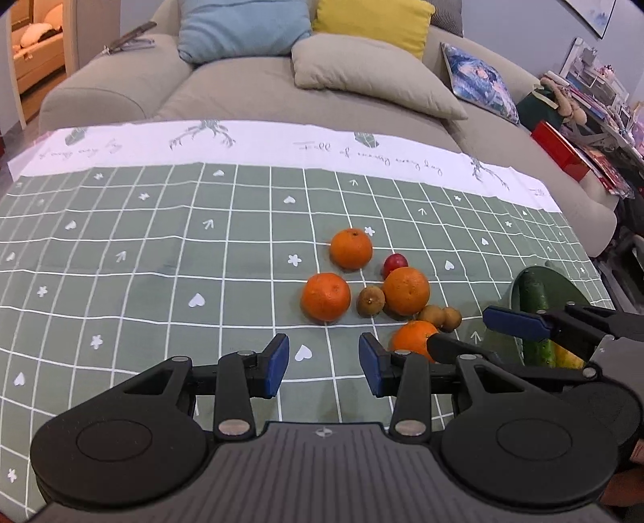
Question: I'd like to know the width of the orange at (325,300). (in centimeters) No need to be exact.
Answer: 4

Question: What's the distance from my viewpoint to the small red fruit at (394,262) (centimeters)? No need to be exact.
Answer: 31

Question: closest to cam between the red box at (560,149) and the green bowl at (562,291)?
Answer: green bowl

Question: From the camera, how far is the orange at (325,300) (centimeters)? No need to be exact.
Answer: 25

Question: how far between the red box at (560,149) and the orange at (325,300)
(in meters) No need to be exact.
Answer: 1.15

